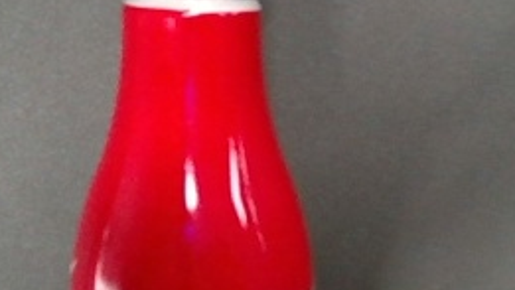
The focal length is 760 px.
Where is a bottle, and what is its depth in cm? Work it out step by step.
Location: (190, 237)
Edge pixels: (75, 252), (310, 252)
Size in pixels = 310 - 75 = 235 px
Physical size: about 4.4 cm
Distance = focal length * physical size / size in pixels = 760 * 4.4 / 235 = 14.2 cm
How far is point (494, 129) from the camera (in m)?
0.18
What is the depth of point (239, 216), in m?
0.13
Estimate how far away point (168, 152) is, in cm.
13.2
